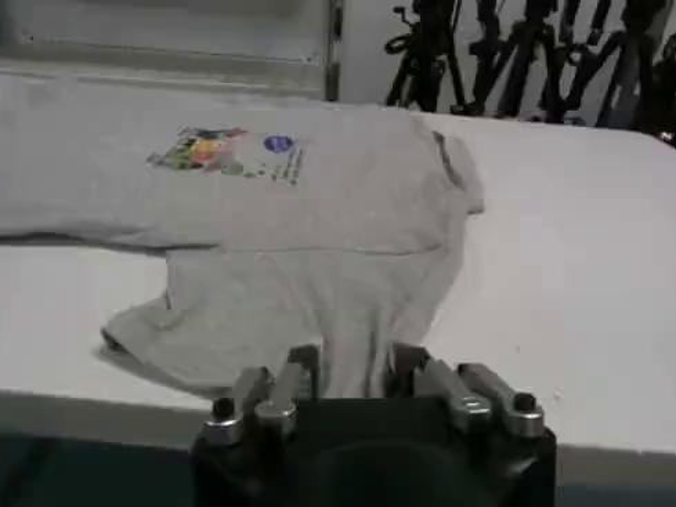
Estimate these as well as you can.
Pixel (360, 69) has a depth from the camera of 148.9 centimetres.
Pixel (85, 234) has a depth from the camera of 36.0 centimetres.
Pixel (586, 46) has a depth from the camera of 125.8 centimetres.
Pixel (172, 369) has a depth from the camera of 24.4 centimetres.
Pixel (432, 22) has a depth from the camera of 101.8 centimetres.
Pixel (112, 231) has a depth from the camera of 36.2 centimetres.
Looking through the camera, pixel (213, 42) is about 119.5 centimetres away.
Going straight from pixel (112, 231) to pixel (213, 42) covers 99.7 centimetres.
